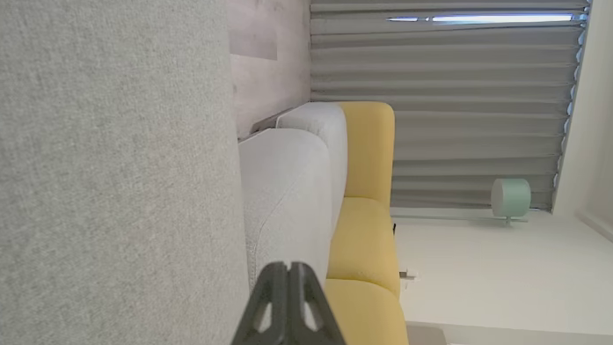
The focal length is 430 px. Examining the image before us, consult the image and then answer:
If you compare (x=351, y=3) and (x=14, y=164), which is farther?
(x=351, y=3)

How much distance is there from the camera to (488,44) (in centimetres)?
344.9

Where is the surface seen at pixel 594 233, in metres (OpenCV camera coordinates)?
(2.081, 0.442, 3.130)

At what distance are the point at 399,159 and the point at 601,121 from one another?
1.492m

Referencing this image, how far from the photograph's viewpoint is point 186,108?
26.8 centimetres

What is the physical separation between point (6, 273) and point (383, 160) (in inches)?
108.82

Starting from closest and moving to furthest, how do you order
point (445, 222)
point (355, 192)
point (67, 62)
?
1. point (67, 62)
2. point (355, 192)
3. point (445, 222)

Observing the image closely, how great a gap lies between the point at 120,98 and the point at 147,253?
0.244 ft

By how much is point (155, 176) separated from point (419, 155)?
3595 mm

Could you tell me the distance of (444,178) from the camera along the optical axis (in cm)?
368.6

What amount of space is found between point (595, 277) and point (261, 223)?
8.179 ft

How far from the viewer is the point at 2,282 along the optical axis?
124 millimetres

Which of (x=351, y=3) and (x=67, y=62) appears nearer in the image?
(x=67, y=62)

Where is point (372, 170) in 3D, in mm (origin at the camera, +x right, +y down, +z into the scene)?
(423, -8, 2831)

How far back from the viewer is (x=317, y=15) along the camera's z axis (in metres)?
3.557

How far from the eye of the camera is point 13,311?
0.127m

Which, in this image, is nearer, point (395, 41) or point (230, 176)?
point (230, 176)

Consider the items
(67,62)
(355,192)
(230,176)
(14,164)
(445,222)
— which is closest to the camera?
(14,164)

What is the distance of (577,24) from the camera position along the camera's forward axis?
334.7 centimetres

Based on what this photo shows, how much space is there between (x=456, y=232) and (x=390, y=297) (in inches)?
65.96

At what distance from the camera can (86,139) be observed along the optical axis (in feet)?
0.554

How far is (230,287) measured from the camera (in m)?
0.341

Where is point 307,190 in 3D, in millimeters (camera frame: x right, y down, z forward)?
(2, 43, 1017)
